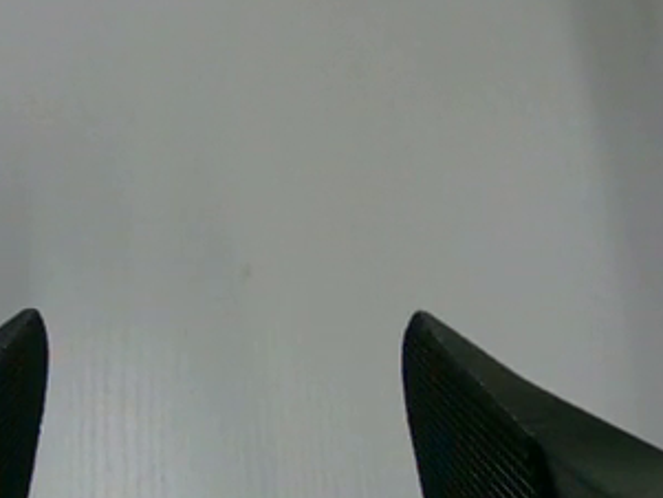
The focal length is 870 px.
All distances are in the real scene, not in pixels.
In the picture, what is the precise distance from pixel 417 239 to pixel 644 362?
0.529 feet

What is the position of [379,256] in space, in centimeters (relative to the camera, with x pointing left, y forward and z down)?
(-1.8, 34.7, 0.3)

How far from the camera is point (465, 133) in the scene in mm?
392

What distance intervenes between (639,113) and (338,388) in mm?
264

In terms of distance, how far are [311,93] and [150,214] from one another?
3.54 inches

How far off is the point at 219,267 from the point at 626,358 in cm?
23.7

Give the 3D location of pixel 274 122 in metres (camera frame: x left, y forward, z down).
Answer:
(0.022, 0.324, -0.048)

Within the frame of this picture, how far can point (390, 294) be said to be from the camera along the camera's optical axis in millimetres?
348

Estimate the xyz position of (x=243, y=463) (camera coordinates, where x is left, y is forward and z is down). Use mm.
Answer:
(30, 292, 72)

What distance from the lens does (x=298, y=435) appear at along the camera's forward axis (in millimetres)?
309

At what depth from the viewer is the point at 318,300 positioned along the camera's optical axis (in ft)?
1.06

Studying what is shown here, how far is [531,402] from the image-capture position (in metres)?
0.10

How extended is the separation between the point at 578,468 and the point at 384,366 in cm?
25.6

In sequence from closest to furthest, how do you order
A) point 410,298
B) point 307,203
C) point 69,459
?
point 69,459, point 307,203, point 410,298

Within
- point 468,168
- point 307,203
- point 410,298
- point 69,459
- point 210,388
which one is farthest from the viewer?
point 468,168

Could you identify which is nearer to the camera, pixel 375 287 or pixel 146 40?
pixel 146 40

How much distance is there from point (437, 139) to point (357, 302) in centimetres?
8.8

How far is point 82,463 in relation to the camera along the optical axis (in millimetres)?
256

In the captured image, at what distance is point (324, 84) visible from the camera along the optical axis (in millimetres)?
343

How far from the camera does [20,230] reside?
0.26 m

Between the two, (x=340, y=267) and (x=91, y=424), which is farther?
(x=340, y=267)

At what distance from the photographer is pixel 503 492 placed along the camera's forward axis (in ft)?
0.32

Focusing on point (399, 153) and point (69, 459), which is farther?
point (399, 153)
